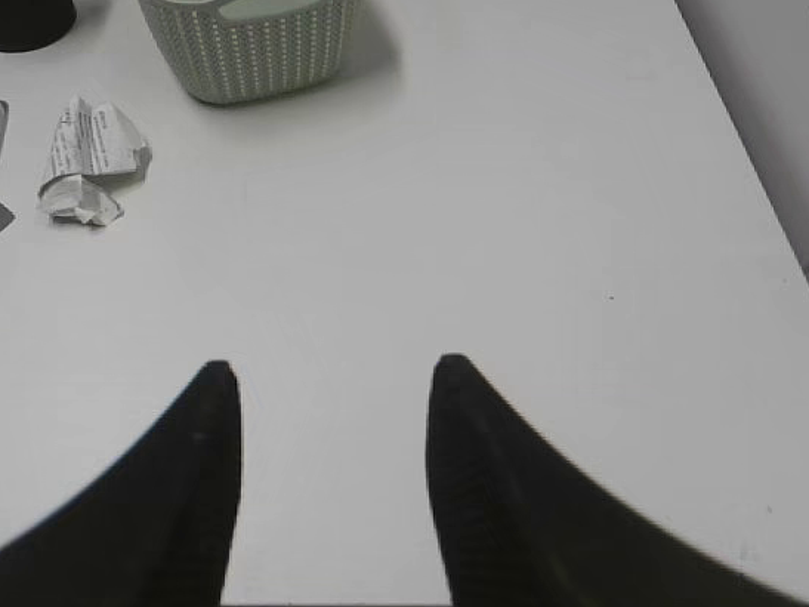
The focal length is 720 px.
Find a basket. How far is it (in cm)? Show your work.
Location: (250, 15)
Edges: (147, 19), (354, 19)
Span in pixels = 354 − 147 = 207 px
Real span ≈ 13.2 cm
Distance from the camera = focal length × real span ÷ span in pixels = 720 × 13.2 ÷ 207 = 45.9 cm
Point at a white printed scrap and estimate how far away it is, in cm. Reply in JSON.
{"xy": [96, 142], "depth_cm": 44.8}
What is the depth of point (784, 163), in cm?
45.7
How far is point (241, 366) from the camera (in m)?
0.379
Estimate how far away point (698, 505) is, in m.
0.335
